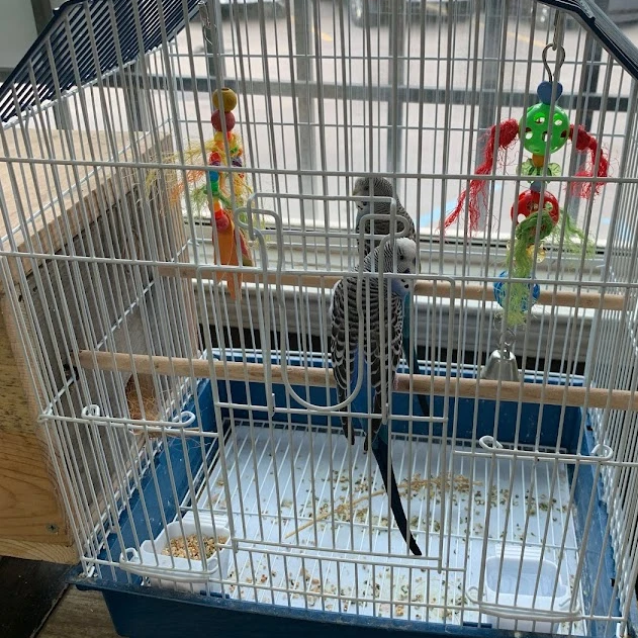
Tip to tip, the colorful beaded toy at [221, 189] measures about 0.137 m.
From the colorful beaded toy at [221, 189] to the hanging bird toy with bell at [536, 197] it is 0.218 m.
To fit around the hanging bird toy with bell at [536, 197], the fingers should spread 0.082 m.
